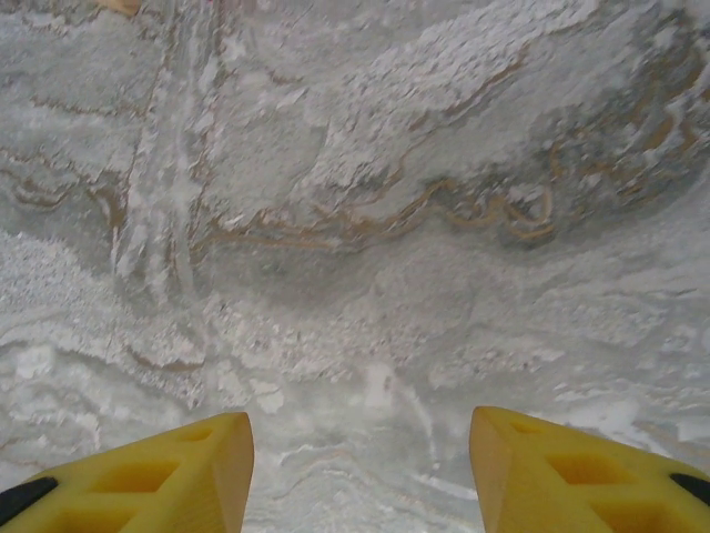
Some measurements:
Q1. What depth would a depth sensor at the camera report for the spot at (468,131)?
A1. about 16.7 cm

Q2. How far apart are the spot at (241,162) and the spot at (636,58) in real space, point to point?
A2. about 15.9 cm

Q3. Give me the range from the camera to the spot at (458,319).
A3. about 16.1 cm

